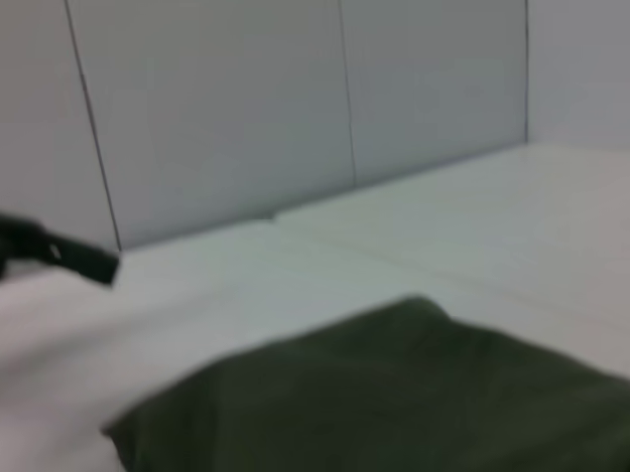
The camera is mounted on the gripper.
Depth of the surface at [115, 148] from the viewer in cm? Around 77.3 cm
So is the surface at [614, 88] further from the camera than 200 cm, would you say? No
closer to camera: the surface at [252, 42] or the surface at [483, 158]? The surface at [252, 42]
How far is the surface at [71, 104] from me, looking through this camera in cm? Around 73.7 cm
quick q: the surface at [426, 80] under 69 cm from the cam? No
